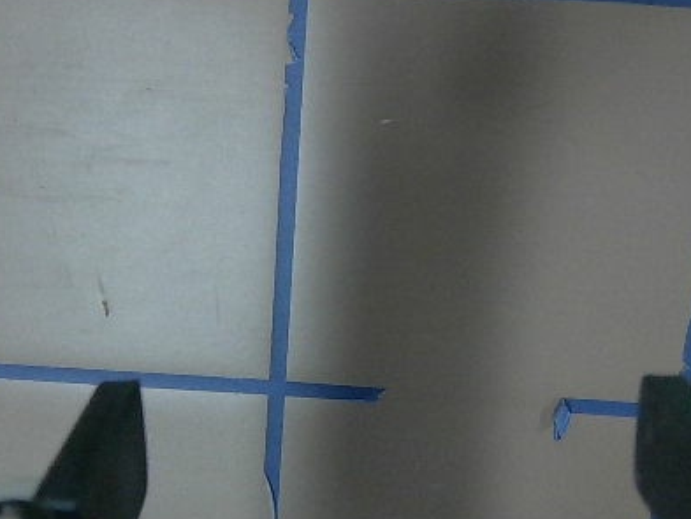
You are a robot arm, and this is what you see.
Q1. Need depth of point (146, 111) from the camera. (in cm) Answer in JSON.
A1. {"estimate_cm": 43.2}

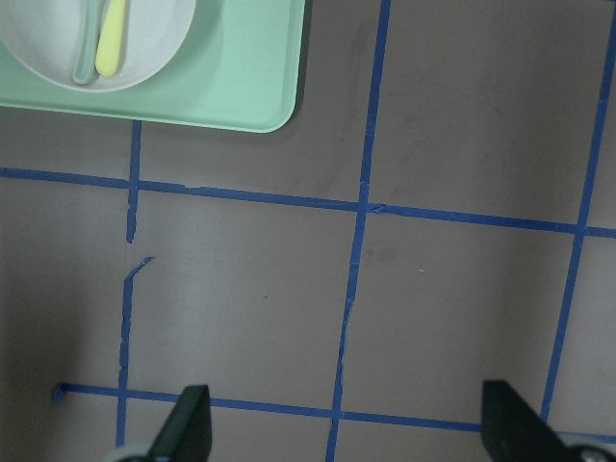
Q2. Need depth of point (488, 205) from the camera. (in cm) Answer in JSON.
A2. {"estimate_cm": 47.6}

